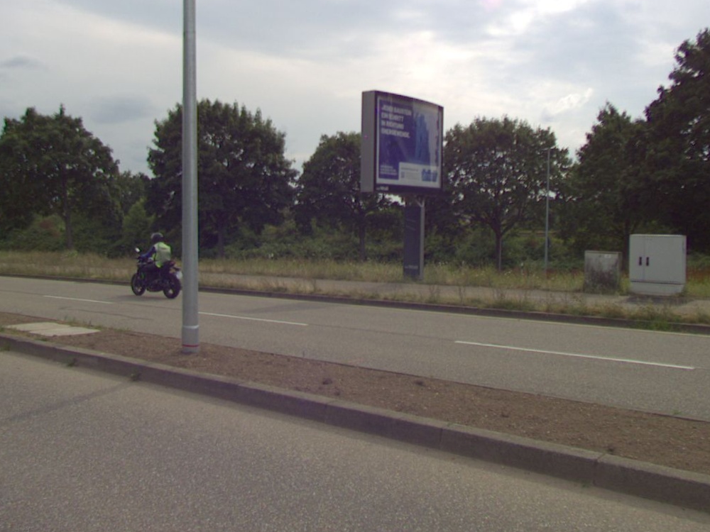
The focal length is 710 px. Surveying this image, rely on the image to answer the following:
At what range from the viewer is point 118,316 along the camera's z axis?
43.6 feet

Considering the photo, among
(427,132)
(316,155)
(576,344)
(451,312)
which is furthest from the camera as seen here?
(316,155)

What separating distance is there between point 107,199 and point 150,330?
145 ft

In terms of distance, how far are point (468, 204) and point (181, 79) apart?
158 ft

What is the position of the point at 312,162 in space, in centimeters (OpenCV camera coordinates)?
(-341, -789, 5479)

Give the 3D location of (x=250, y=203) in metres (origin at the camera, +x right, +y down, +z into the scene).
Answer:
(-7.67, -4.46, 51.39)

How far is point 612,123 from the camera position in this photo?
2423 inches

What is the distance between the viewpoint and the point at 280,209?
51.6 metres

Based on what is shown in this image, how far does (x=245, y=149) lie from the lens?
163 feet

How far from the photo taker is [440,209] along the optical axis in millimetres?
63550

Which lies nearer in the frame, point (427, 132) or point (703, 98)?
point (427, 132)

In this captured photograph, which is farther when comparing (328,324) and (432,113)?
(432,113)

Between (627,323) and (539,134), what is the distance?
4647 cm

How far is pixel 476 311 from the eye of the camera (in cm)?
1477

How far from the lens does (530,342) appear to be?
1047 cm

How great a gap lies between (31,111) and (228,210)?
16304 millimetres

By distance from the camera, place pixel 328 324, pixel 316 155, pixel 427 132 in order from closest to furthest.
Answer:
1. pixel 328 324
2. pixel 427 132
3. pixel 316 155

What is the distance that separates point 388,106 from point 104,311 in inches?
402

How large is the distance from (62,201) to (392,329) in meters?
50.7

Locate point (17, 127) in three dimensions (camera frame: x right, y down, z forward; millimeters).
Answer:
(-25691, -10206, 51726)

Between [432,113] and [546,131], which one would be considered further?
[546,131]

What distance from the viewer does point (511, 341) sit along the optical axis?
10.6 meters

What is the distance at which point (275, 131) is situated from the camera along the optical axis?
51.1 m
